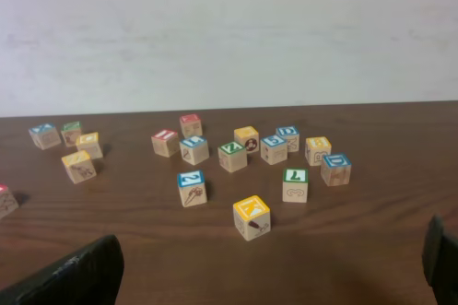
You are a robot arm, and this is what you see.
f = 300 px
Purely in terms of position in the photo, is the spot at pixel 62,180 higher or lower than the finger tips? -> higher
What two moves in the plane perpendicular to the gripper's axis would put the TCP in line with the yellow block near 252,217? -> left: 1.8 cm; down: 11.3 cm
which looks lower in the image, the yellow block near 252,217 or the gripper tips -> the gripper tips
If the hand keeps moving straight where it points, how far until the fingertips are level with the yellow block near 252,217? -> ~17.5 cm
